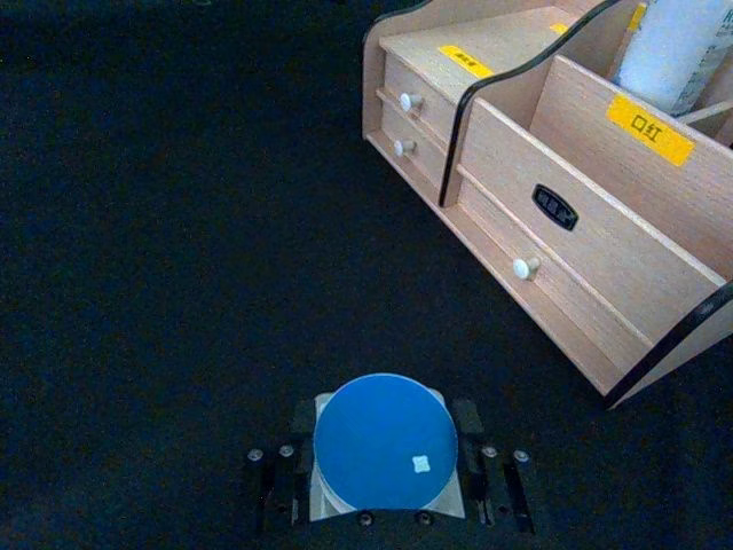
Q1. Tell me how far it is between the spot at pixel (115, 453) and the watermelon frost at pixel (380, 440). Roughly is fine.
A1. Looks like 14 centimeters.

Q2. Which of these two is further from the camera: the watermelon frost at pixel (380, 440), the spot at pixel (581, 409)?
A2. The spot at pixel (581, 409) is the farther one.

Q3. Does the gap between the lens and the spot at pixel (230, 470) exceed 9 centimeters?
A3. yes

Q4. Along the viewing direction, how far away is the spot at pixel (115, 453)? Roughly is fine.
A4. Its depth is about 21 centimeters.

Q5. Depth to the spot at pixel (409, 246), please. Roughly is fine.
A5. Maybe 31 centimeters.

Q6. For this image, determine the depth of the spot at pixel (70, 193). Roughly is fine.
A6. I'd say 33 centimeters.

